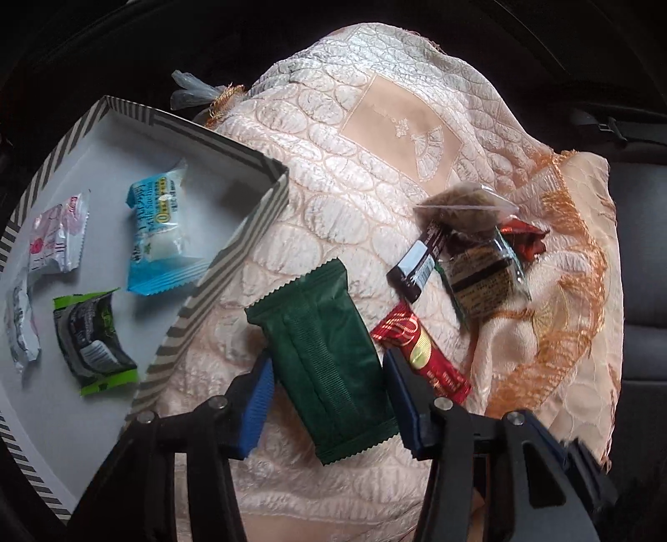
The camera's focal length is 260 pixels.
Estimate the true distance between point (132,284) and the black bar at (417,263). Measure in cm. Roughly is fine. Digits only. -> 18
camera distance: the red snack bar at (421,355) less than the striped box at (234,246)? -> no
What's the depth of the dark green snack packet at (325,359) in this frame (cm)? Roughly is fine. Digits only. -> 11
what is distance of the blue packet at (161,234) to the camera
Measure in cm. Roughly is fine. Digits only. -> 11
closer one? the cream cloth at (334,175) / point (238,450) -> point (238,450)
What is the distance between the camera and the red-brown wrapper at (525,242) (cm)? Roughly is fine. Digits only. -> 17
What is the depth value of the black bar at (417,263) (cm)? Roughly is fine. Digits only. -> 17
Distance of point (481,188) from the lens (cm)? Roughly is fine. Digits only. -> 16
